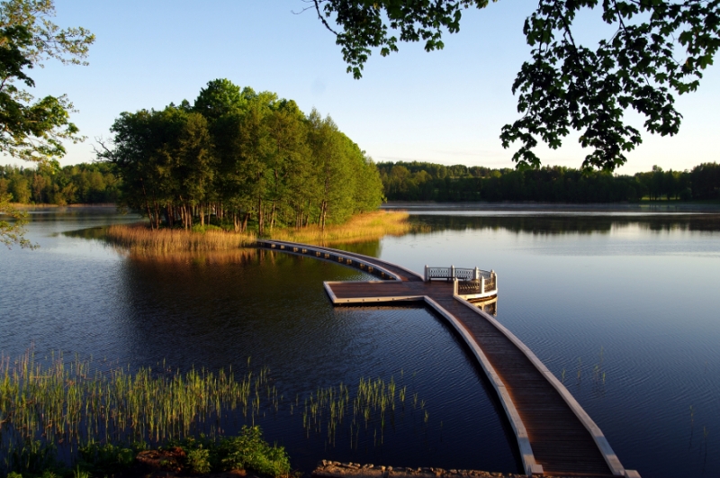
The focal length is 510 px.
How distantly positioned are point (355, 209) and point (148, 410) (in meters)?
56.2

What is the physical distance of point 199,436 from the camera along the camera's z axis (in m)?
9.51

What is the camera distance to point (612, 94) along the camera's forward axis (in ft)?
19.5

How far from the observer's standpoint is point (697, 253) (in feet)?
119

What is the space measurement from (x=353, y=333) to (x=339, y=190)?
113ft

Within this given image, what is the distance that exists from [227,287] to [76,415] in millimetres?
13905

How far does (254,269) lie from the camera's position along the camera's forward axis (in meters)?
29.5

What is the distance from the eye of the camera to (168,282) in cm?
2544

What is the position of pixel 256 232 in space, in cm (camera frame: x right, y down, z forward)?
(-955, -58, 4722)

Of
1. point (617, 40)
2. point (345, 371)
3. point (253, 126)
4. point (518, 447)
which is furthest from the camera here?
point (253, 126)

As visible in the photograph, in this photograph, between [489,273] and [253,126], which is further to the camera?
[253,126]

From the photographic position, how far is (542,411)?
32.0ft

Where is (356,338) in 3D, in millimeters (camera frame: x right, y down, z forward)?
(-100, 3148, 16203)

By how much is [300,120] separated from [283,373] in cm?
4474

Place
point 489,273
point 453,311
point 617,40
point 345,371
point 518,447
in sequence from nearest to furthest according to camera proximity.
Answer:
point 617,40 < point 518,447 < point 345,371 < point 453,311 < point 489,273

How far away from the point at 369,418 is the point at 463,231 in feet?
152

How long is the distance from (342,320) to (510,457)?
1011 centimetres

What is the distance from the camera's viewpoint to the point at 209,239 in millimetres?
39594

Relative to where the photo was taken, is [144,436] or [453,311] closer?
[144,436]

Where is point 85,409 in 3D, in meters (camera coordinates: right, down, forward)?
(-5.77, 3.57, 10.70)

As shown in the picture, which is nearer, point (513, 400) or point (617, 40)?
point (617, 40)

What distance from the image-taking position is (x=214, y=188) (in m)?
44.0

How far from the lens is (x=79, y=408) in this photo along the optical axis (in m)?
10.6
